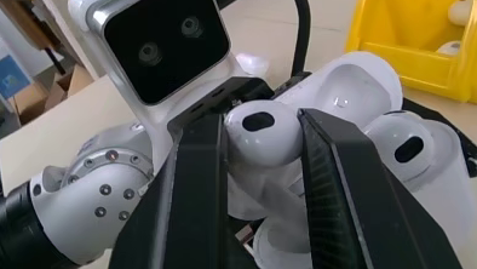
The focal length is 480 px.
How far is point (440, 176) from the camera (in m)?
0.111
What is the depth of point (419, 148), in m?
0.112
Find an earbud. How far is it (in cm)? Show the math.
Pixel: (262, 126)
Endpoints: (258, 101), (270, 168)
Span in the image = sqrt((270 - 258)**2 + (168 - 101)**2) = 68 px
True span ~ 1.5 cm
Distance = focal length * true span / span in the image = 480 * 1.5 / 68 = 10.6 cm
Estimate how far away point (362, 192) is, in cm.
6.8
